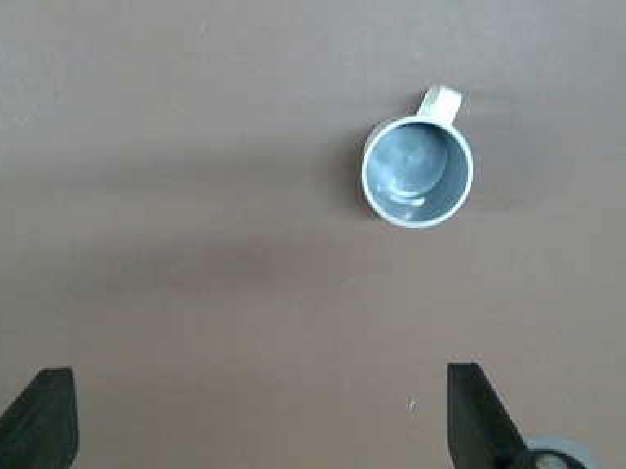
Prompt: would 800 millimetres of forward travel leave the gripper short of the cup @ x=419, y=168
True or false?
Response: False.

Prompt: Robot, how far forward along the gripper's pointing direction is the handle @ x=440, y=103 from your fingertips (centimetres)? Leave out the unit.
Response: 37.6

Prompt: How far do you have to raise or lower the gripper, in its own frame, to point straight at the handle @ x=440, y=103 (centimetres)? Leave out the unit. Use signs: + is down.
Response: -5.2

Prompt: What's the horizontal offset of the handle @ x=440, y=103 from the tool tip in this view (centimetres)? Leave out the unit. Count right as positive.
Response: +12.8

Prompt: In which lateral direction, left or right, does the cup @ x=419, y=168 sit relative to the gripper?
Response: right

